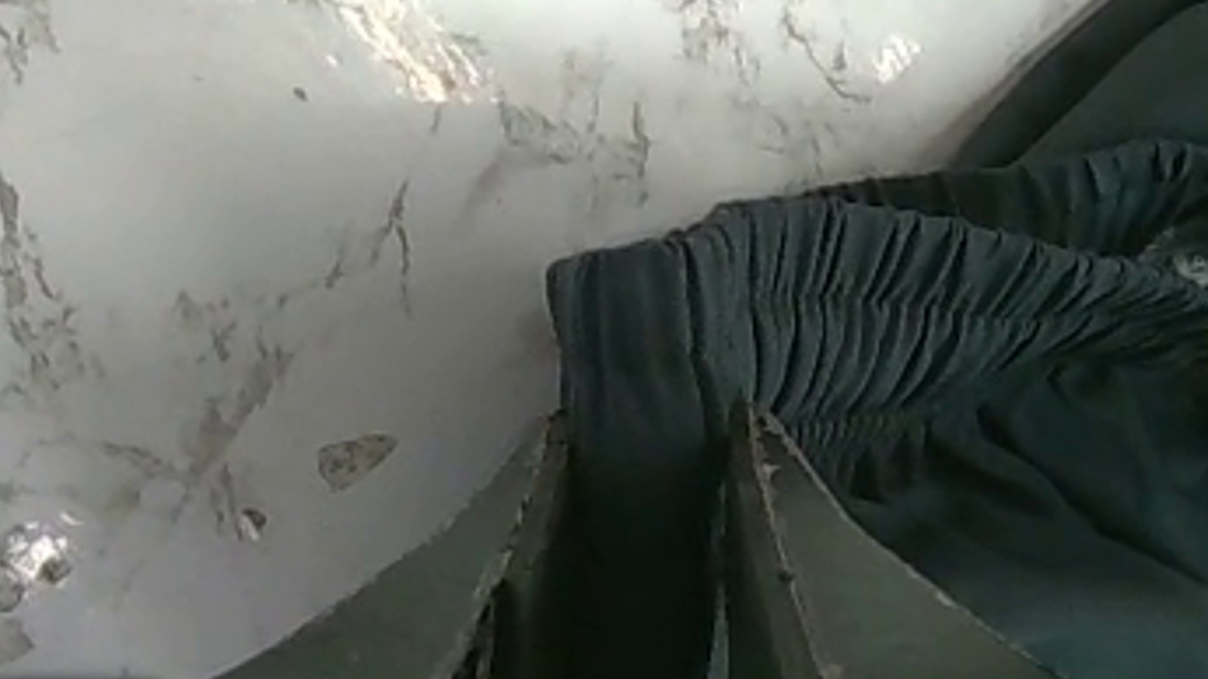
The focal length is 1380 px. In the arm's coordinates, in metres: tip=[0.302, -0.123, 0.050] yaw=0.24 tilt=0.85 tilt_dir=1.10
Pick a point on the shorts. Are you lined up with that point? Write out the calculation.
Shorts: at (1101, 446)
Going straight down, the gripper lands at: (648, 446)
Error right in the picture ≈ 0.115 m
Error up in the picture ≈ -0.036 m
Picture right, in the arm's axes = (cos(yaw), sin(yaw)) = (cos(0.24), sin(0.24)) = (0.971, 0.238)
Picture up, in the arm's axes = (-sin(yaw), cos(yaw)) = (-0.238, 0.971)
Move = error right × picture right + error up × picture up = 0.115 × (0.971, 0.238) + (-0.036) × (-0.238, 0.971) = (0.120, -0.008) m
Target = tip + move = (0.302, -0.123) + (0.120, -0.008) = (0.422, -0.131) m
Distance to move = √(0.120² + (-0.008)²) = 0.120 m
Lined up (within 0.02 m)? 0.120 ≥ 0.02, so no
